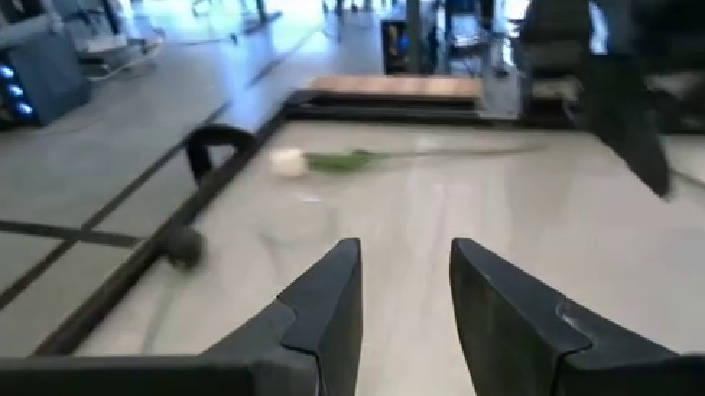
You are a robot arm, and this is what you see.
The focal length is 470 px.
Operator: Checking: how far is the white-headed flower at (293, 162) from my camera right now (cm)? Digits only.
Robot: 54.8
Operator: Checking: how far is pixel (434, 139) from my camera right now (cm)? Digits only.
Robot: 60.9
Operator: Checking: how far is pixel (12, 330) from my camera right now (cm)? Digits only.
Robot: 153.6
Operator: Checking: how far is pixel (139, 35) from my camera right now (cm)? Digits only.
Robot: 398.6
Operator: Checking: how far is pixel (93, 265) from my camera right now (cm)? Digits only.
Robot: 177.2
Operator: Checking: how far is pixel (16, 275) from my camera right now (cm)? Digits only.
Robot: 175.9
